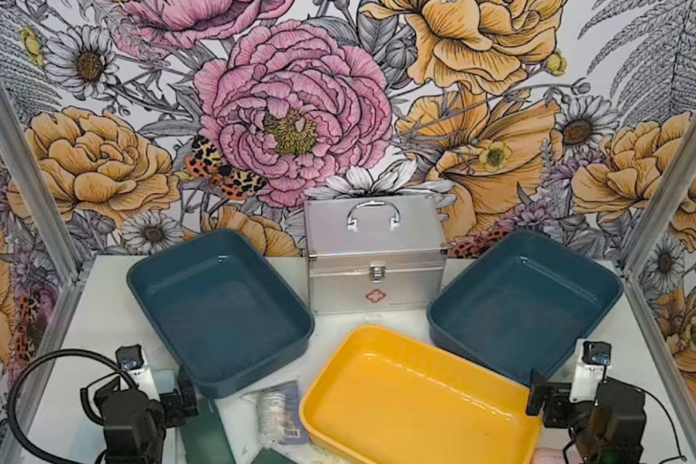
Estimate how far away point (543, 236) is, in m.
1.220
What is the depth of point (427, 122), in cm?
103.4
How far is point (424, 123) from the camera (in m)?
1.034
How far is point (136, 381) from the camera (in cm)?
80.4
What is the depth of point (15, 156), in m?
1.033
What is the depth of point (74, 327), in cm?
114.1
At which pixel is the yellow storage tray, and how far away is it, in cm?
(375, 396), 102.7 cm
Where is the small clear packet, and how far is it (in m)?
(281, 420), 0.965 m
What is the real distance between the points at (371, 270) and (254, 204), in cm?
27.9
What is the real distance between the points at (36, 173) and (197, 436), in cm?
57.5
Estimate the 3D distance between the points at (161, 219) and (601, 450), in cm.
90.0
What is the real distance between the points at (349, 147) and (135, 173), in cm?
40.6
